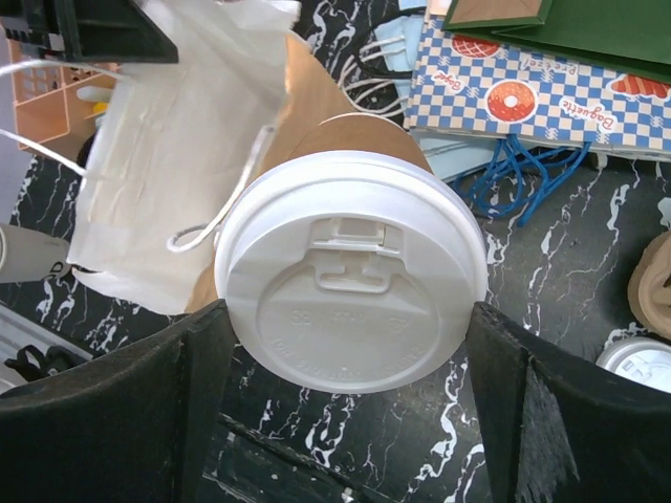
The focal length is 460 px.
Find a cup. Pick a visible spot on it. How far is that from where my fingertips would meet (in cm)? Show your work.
Where the fingertips would meet: pixel (349, 310), depth ≈ 14.9 cm
Cup: pixel (34, 252), depth ≈ 60.0 cm
Ahead = object depth − fingertip depth = 60.0 − 14.9 = 45.1 cm
Right of the fingertips ≈ -44.4 cm
Down from the fingertips ≈ -2.3 cm
Straight-line distance = √(ahead² + right² + down²) = √(45.1² + (-44.4)² + (-2.3)²) = 63.3 cm
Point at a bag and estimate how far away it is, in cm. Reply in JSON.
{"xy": [191, 109], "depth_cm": 40.1}
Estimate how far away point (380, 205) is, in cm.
12.1
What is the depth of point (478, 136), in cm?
46.8
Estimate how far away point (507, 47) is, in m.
0.469
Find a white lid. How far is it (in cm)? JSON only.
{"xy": [639, 358], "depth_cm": 44.0}
